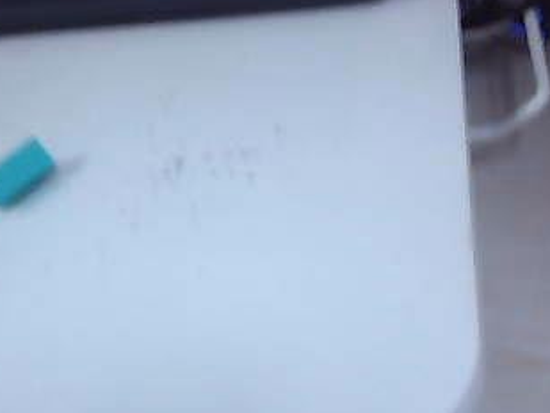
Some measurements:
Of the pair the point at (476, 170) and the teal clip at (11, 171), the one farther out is the point at (476, 170).
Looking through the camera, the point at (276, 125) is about 29.8 cm away.
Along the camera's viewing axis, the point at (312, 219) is 25.3 cm out.
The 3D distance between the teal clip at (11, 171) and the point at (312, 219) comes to 10.5 cm.
